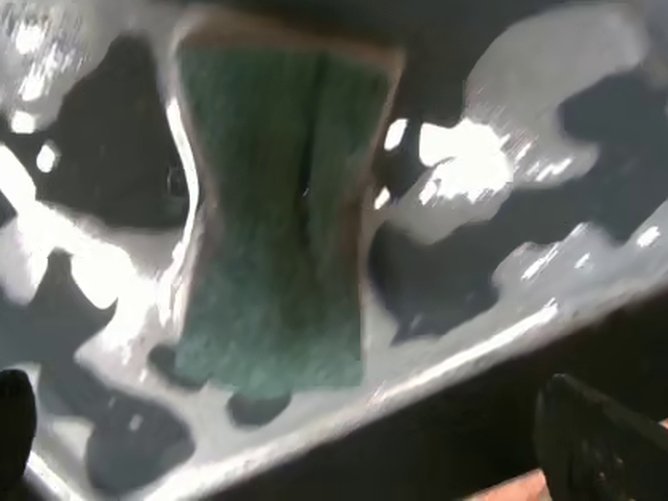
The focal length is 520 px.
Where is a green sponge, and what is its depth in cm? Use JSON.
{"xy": [286, 91], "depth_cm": 11.6}
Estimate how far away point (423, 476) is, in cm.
15.4
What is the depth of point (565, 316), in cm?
16.0
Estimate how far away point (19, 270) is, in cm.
15.9
